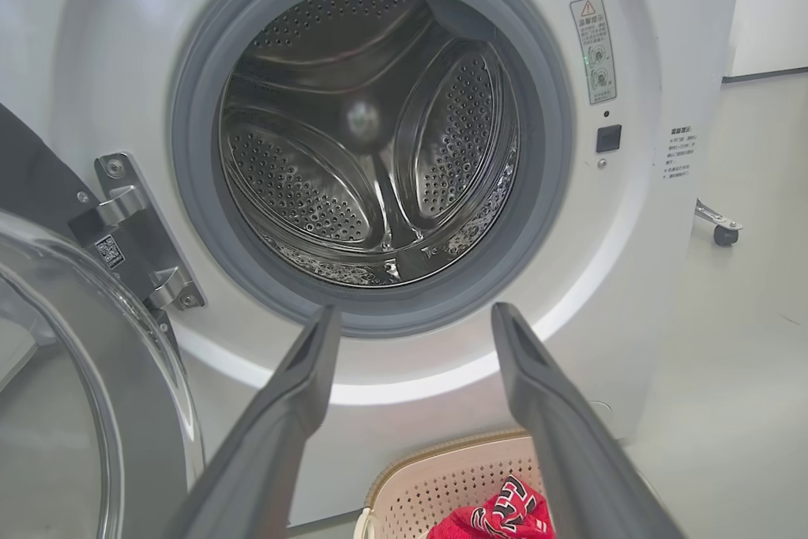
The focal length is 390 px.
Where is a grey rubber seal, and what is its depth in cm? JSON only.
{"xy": [411, 308], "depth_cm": 40.8}
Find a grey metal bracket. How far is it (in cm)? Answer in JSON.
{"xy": [120, 229], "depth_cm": 28.5}
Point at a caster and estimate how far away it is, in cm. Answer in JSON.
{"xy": [723, 235], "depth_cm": 101.4}
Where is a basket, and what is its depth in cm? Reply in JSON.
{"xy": [446, 478], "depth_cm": 48.8}
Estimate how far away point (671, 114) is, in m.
0.329
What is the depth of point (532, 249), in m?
0.392
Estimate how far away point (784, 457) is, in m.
0.529
